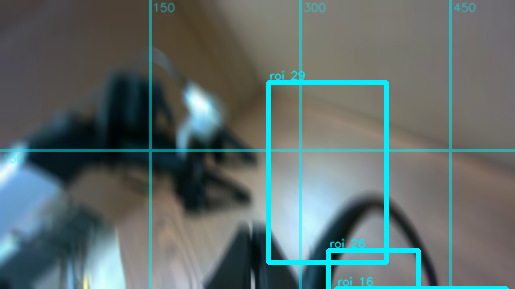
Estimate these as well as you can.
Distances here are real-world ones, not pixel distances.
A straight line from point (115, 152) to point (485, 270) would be 0.574 m long.
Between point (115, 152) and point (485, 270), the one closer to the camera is point (115, 152).
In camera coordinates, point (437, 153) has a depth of 0.555 m.
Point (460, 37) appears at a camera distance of 0.368 m.
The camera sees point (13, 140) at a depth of 0.729 m.
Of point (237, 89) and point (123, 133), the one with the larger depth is point (237, 89).
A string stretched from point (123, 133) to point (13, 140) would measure 0.639 m.
